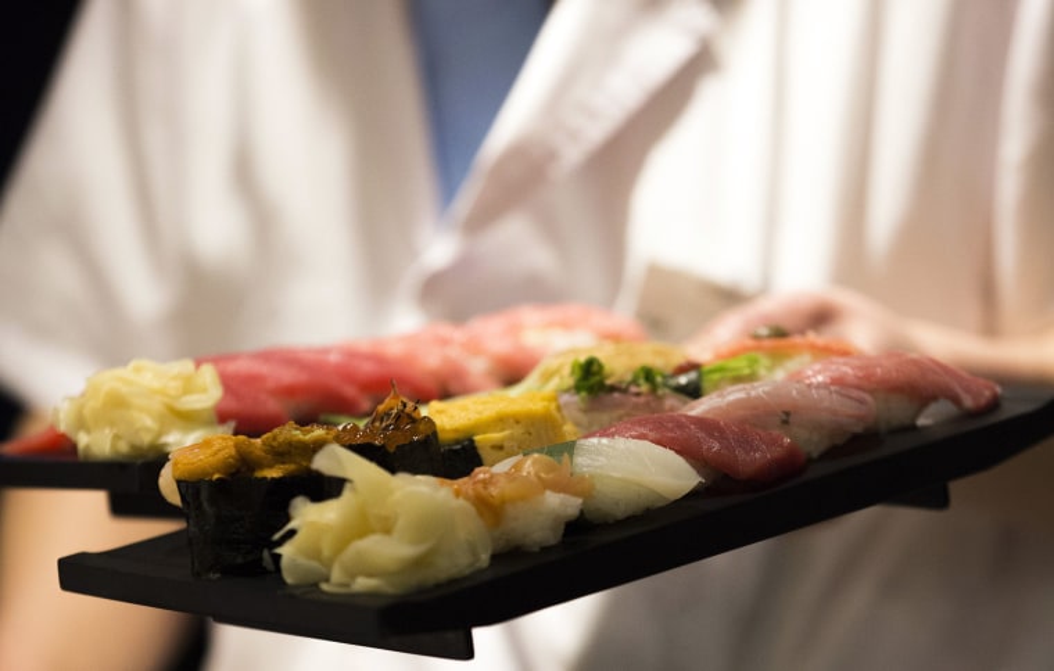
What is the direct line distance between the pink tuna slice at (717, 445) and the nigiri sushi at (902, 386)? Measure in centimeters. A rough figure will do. about 9 centimetres
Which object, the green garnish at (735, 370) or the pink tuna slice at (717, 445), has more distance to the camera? the green garnish
